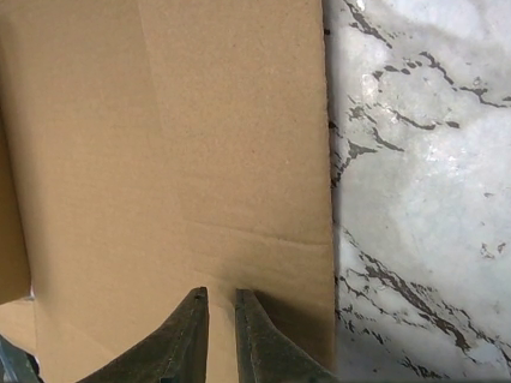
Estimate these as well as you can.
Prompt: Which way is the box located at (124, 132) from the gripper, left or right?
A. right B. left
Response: B.

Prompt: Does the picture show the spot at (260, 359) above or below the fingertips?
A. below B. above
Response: A.

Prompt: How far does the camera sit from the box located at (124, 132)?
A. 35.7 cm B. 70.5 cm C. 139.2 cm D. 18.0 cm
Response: D.

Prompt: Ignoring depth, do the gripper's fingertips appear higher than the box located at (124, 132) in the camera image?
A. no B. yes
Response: A.

